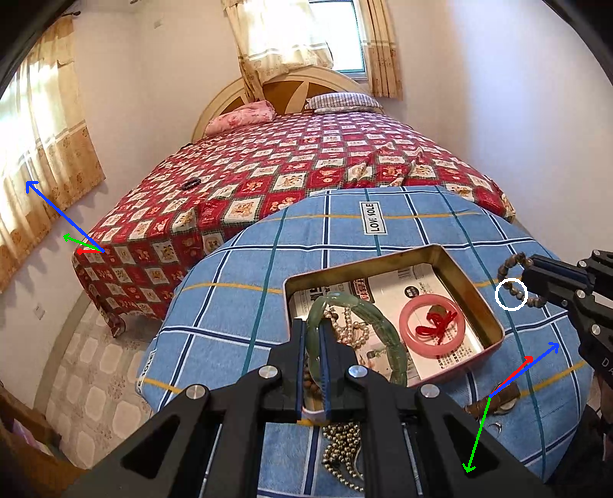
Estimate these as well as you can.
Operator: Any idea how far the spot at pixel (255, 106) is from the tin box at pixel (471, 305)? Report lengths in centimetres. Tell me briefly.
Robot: ~214.0 cm
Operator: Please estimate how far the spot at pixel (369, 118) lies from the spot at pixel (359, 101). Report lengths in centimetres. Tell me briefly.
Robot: About 44.4 cm, straight-line.
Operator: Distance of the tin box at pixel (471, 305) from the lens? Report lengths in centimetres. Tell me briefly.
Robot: Approximately 21.4 cm.
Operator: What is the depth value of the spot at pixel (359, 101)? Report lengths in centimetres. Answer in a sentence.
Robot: Its depth is about 155.0 cm.
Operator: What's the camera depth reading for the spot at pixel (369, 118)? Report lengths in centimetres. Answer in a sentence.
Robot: It's about 130.0 cm away.
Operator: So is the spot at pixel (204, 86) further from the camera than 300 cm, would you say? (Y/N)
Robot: N
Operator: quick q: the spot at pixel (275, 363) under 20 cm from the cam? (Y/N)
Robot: Y
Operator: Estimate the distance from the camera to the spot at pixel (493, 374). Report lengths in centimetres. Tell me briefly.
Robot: Roughly 16.7 cm from the viewpoint.
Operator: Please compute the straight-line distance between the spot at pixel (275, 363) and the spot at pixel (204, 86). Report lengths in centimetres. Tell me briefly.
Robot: Best guess: 259.6 cm.
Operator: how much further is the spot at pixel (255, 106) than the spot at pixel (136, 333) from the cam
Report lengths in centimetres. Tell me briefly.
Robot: About 69.8 cm further away.
